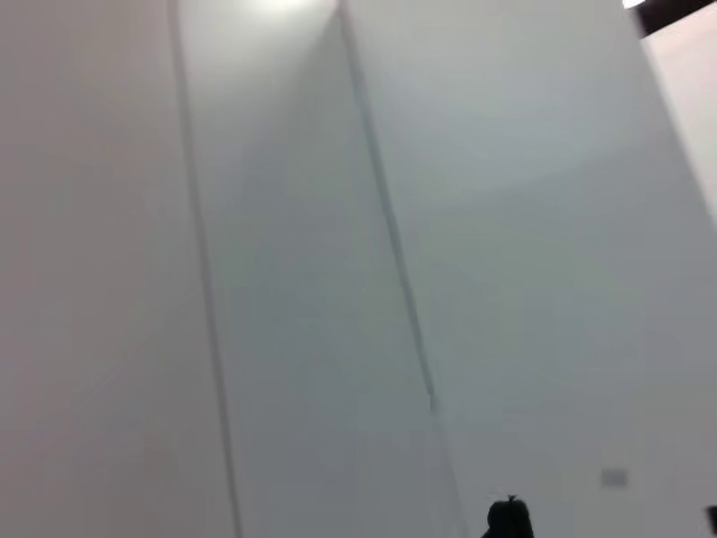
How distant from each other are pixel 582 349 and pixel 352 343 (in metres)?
0.29

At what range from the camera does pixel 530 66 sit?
0.99 m

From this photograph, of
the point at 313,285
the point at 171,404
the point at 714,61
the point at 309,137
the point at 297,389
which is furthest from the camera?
the point at 714,61

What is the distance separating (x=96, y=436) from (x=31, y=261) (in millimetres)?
136

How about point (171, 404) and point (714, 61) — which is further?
point (714, 61)

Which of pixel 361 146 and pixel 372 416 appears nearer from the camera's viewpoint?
pixel 372 416

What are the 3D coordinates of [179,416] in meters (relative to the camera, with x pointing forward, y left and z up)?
(0.575, 0.143, -0.121)

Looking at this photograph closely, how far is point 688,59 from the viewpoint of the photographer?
9.460 feet

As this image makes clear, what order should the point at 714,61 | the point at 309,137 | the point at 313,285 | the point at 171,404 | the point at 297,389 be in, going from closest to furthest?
the point at 171,404, the point at 297,389, the point at 313,285, the point at 309,137, the point at 714,61

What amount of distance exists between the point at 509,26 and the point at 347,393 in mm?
605

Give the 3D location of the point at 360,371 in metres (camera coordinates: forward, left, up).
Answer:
(0.852, -0.012, -0.124)

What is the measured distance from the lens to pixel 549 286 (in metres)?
0.91

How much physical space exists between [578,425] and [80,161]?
2.117 ft

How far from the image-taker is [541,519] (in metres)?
0.85

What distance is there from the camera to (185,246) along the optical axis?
0.65 m

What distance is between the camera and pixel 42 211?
52.1 centimetres

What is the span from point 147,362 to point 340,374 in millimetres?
291

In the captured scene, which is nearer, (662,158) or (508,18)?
(662,158)

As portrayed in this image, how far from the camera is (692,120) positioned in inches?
109.45

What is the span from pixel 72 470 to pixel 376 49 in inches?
33.55

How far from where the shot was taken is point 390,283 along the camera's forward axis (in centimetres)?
101.1

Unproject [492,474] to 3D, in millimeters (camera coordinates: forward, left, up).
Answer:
(885, -182, -261)

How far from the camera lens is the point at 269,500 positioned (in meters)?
0.63
